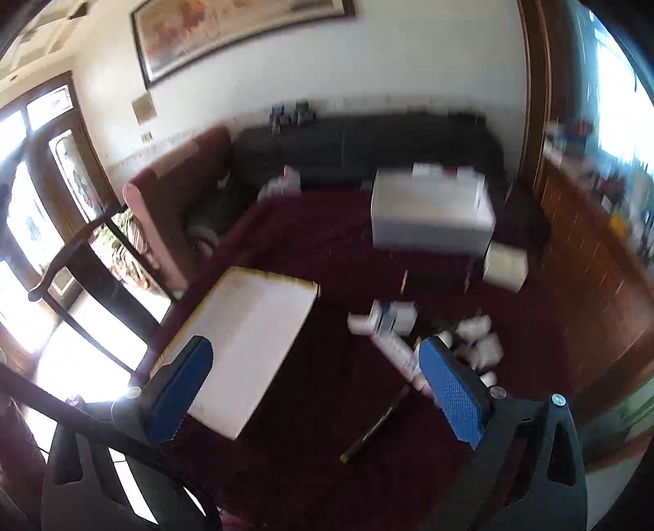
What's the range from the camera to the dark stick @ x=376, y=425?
0.309 m.
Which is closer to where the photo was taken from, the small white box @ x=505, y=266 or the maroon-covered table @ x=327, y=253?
The small white box.
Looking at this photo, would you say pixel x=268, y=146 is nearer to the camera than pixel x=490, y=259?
No.
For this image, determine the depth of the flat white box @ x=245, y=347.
0.438 m.
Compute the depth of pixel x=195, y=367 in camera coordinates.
0.090 m.
